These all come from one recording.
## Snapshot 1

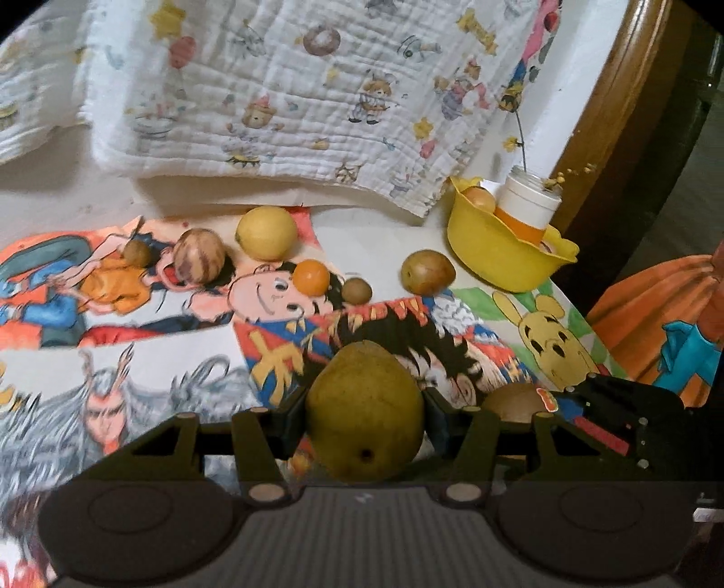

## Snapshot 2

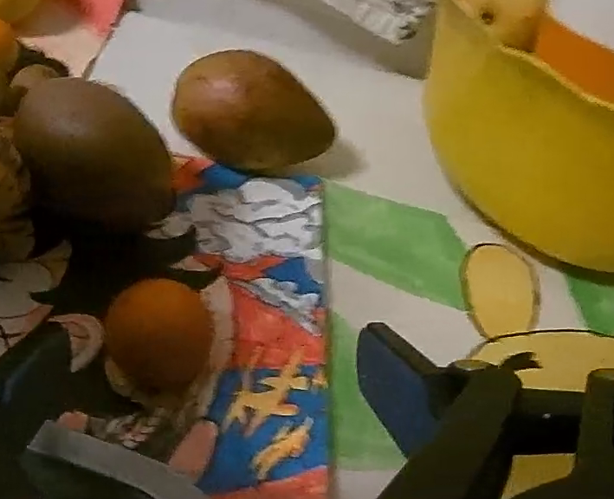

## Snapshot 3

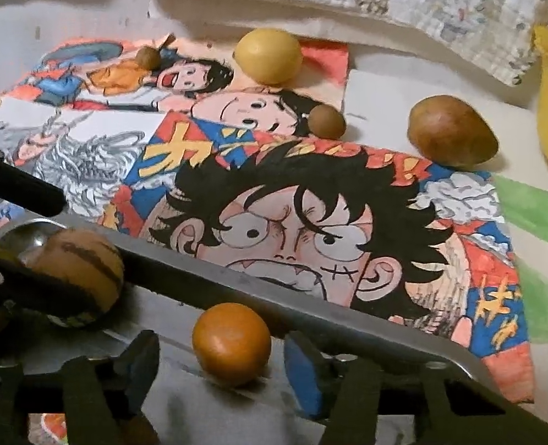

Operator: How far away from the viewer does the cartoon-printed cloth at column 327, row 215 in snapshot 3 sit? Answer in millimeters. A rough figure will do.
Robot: 255
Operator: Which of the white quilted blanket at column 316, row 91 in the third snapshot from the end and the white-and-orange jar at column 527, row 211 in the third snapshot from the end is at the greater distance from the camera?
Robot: white-and-orange jar
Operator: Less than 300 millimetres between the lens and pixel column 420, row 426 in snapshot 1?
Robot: yep
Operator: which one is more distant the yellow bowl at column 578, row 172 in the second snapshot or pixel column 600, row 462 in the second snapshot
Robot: yellow bowl at column 578, row 172 in the second snapshot
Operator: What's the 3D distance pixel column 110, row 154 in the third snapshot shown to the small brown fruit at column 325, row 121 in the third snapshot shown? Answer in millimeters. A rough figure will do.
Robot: 166
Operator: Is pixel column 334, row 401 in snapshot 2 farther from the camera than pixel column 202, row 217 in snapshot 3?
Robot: nope
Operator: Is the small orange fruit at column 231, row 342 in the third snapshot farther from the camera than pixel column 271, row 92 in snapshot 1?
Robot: nope
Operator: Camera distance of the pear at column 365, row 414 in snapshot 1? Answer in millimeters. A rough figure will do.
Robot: 119
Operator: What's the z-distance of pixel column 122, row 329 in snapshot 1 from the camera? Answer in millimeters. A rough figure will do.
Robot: 210
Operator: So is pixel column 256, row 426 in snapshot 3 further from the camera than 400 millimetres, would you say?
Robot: nope
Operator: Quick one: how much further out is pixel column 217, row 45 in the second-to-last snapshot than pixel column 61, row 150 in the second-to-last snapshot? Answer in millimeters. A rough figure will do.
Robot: 178
